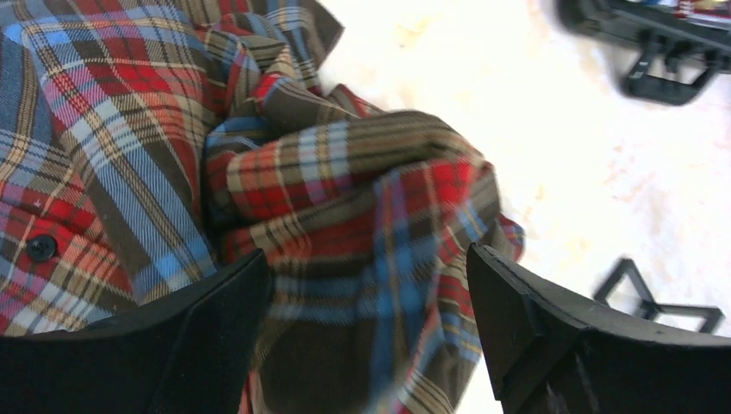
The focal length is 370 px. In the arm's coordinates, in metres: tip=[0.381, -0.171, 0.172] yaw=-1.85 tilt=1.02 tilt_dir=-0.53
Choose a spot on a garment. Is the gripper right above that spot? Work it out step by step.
Garment: pixel (345, 190)
Spot straight below the gripper: (371, 255)
Error right in the image ≈ -0.010 m
Error up in the image ≈ 0.026 m
Image right, in the arm's axes = (cos(yaw), sin(yaw)) = (cos(-1.85), sin(-1.85)) = (-0.276, -0.961)
Image up, in the arm's axes = (-sin(yaw), cos(yaw)) = (0.961, -0.276)
Move = error right * image right + error up * image up = -0.010 * (-0.276, -0.961) + 0.026 * (0.961, -0.276) = (0.028, 0.002) m
New position = tip + move = (0.381, -0.171) + (0.028, 0.002) = (0.409, -0.169) m
Length of the move = sqrt(0.028^2 + 0.002^2) = 0.028 m
Lined up (within 0.02 m)? 0.028 >= 0.02, so no
